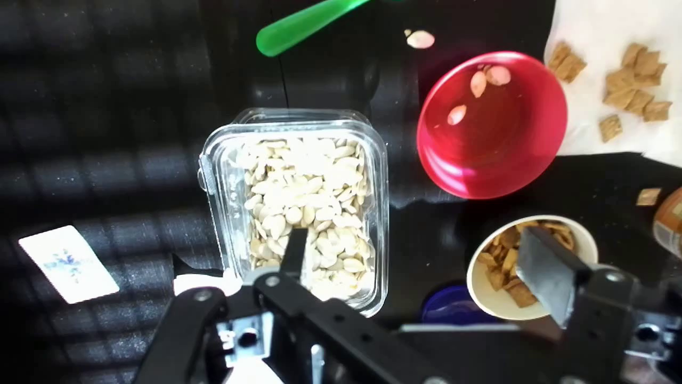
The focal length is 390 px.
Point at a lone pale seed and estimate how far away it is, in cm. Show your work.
Position in the image: (421, 39)
Edges: (406, 39), (435, 39)
Size in the image = 435 - 406 = 29 px
Physical size: about 2.3 cm
Depth = focal length * physical size / size in the image = 390 * 2.3 / 29 = 30.9 cm
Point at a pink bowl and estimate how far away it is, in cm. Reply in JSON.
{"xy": [512, 138], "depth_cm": 35.9}
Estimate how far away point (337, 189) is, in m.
0.329
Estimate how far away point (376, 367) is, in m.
0.074
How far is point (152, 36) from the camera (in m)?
0.322
